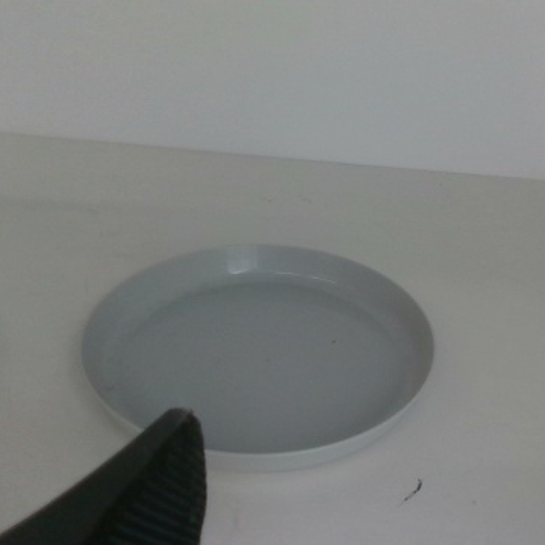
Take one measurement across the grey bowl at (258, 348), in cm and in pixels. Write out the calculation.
True span: about 19.0 cm
Edges: (85, 327), (429, 372)
Span in the image = sqrt((429 - 85)^2 + (372 - 327)^2) = 347 px
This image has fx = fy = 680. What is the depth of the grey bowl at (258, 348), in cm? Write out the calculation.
Depth = focal length * true span / span in the image = 680 * 19.0 / 347 = 37.2 cm
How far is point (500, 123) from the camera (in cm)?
62.7
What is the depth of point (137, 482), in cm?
8.7
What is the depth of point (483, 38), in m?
0.59
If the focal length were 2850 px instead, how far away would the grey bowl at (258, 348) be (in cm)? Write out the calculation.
Depth = focal length * true span / span in the image = 2850 * 19.0 / 347 = 156.1 cm
